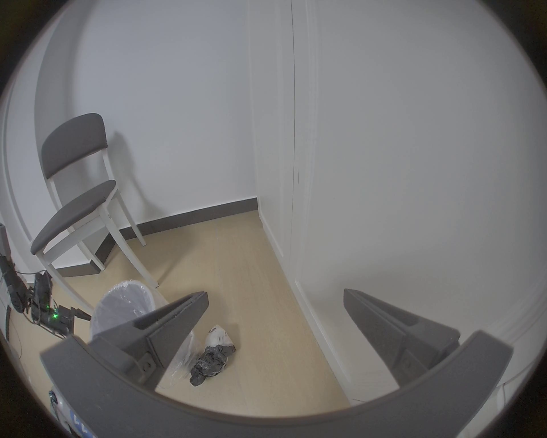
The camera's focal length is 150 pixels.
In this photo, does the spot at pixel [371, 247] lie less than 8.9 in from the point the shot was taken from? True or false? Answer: True
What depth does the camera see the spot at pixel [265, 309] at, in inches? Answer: 19
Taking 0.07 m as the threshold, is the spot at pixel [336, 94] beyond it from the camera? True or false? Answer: True
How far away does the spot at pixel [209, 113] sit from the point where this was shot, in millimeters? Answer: 597
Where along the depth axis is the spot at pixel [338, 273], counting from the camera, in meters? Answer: 0.20
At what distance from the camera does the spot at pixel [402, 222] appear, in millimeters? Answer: 97
